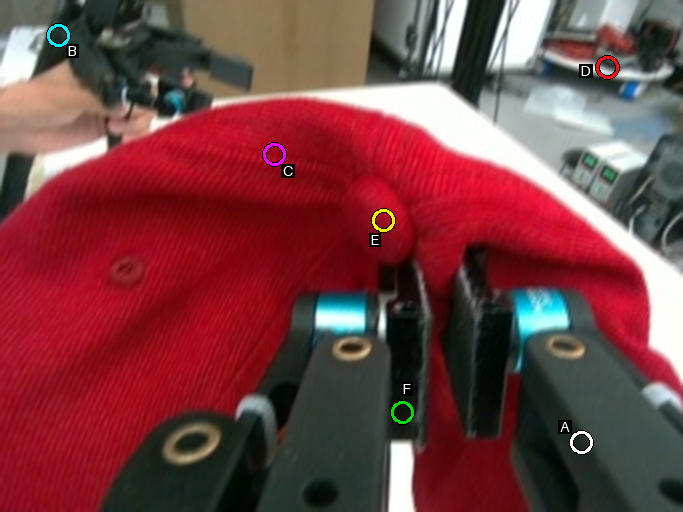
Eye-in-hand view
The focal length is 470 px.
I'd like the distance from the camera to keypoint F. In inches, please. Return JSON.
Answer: {"estimate_in": 3.4}
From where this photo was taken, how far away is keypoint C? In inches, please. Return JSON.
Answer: {"estimate_in": 4.0}
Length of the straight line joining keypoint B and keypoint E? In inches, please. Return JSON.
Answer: {"estimate_in": 15.5}
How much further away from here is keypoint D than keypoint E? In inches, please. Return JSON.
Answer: {"estimate_in": 95.8}
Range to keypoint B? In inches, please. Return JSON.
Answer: {"estimate_in": 14.7}
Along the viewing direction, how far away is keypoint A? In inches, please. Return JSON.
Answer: {"estimate_in": 2.0}
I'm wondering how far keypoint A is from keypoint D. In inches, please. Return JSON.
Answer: {"estimate_in": 121.9}
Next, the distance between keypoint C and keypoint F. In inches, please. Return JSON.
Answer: {"estimate_in": 2.4}
